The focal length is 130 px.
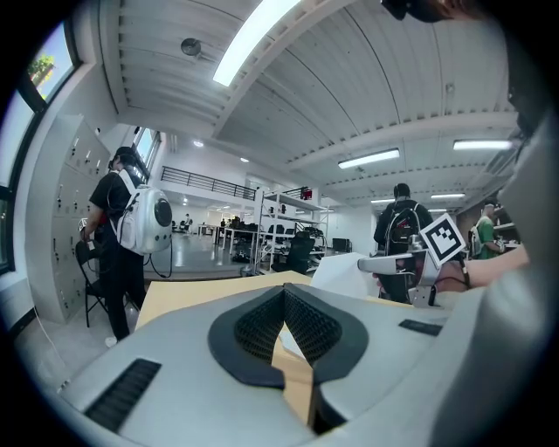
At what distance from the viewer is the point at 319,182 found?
406.4 cm

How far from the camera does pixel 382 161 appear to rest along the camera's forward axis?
2375 millimetres

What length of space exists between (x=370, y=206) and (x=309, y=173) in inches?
119.57

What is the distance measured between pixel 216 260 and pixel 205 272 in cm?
55.1

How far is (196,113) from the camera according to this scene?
5.077 ft

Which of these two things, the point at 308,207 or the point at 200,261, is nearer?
the point at 200,261

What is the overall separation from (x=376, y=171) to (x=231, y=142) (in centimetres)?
345.4

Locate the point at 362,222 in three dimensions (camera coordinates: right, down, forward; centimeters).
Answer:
(330.1, -1.2, 488.1)

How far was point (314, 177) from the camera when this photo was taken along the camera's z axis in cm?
381.8

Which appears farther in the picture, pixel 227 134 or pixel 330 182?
pixel 330 182

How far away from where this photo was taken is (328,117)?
5.246ft

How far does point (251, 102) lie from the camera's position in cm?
145.1

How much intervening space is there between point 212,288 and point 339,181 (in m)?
4.186

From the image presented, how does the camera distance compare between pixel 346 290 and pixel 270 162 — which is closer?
pixel 346 290

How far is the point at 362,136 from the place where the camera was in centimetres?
179.8

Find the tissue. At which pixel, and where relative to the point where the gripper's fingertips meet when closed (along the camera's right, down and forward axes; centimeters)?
(342, 272), offset (10.9, 4.2, 11.8)

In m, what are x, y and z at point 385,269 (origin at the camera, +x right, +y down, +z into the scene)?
(0.182, 0.082, 0.187)

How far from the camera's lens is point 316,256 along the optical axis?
3.657 m
